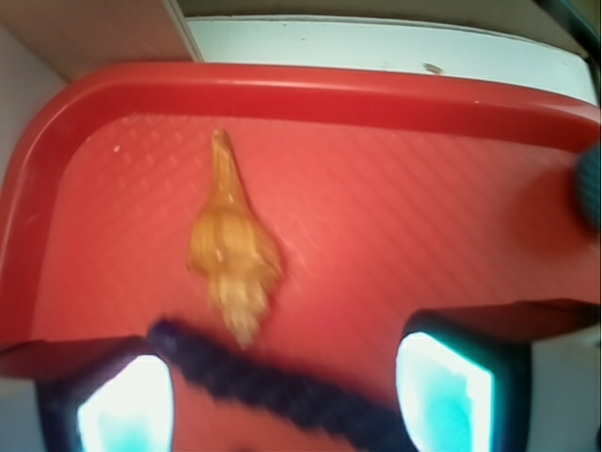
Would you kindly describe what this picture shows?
A pointed, orange-brown seashell and a dark, twisted rod-like object lie in a red tray, with two brightly lit gripper fingertips at the bottom of the view.
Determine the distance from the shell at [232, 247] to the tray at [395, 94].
84 millimetres
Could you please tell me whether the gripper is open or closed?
The gripper is open, with a wide gap between its fingers.
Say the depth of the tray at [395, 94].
116 millimetres
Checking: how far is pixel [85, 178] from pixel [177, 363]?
90 millimetres
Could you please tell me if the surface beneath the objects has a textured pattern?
Yes, it does.
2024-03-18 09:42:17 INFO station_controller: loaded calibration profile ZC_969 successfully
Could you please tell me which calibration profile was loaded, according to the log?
ZC_969
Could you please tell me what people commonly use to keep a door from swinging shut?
A doorstop
